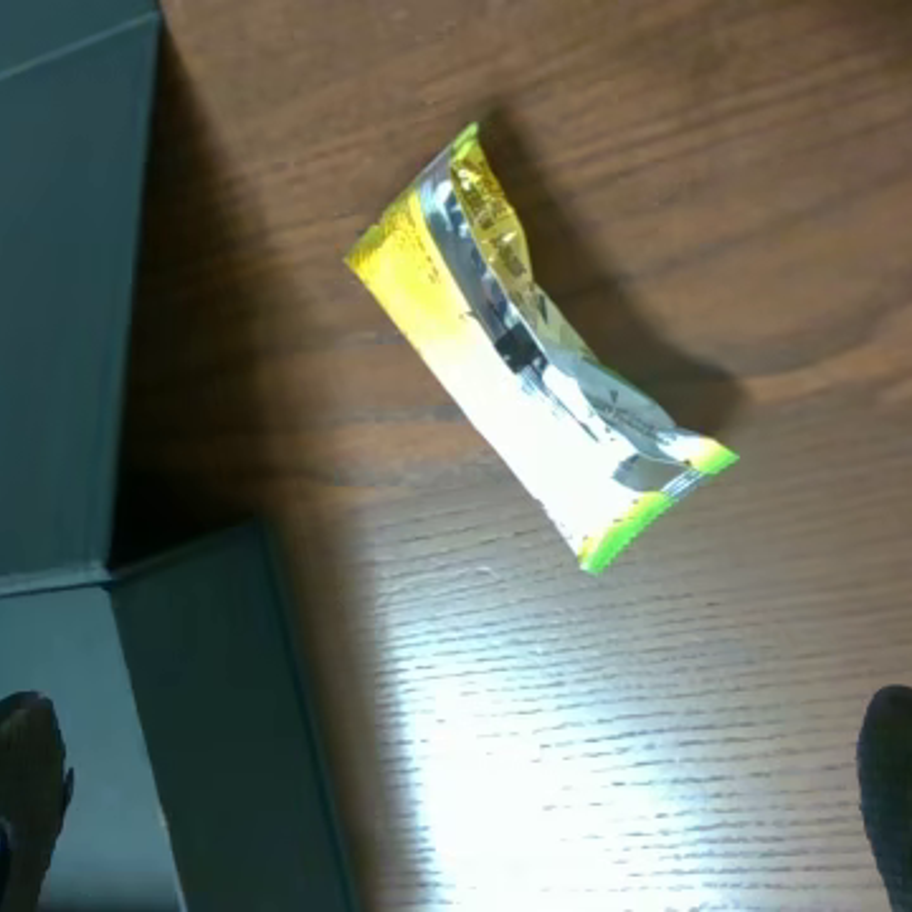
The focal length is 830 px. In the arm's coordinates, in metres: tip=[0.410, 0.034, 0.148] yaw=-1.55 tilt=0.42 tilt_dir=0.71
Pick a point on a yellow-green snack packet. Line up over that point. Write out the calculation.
Yellow-green snack packet: pixel (604, 459)
Spot straight below the gripper: (585, 527)
Gap right in the picture: about 0.005 m
Gap up in the picture: about 0.020 m
Picture right, in the arm's axes = (cos(yaw), sin(yaw)) = (cos(-1.55), sin(-1.55)) = (0.021, -1.000)
Picture up, in the arm's axes = (-sin(yaw), cos(yaw)) = (1.000, 0.021)
Move = gap right * picture right + gap up * picture up = 0.005 * (0.021, -1.000) + 0.020 * (1.000, 0.021) = (0.020, -0.005) m
New position = tip + move = (0.410, 0.034) + (0.020, -0.005) = (0.430, 0.029) m
Distance to move = sqrt(0.020^2 + (-0.005)^2) = 0.021 m
Already lined up (within 0.02 m)? 0.021 >= 0.02, so no
